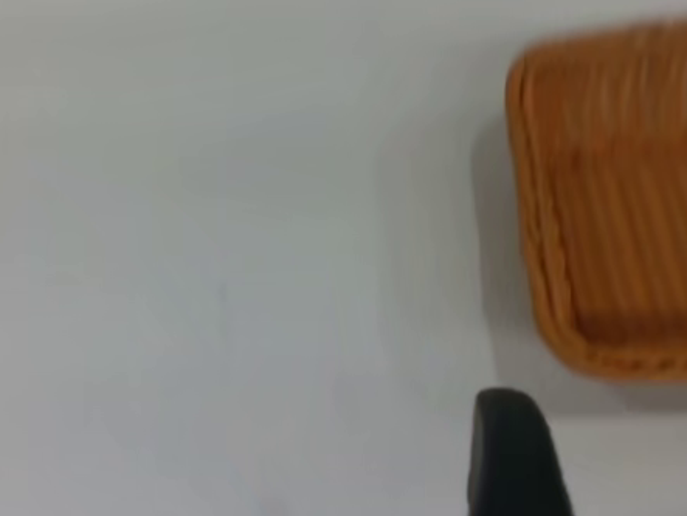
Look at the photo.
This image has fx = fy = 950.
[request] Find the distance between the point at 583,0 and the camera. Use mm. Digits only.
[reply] 655
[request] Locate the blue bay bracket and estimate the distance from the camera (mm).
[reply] No blue bay bracket in view.
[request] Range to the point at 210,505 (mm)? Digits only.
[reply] 546
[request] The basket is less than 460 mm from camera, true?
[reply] No.
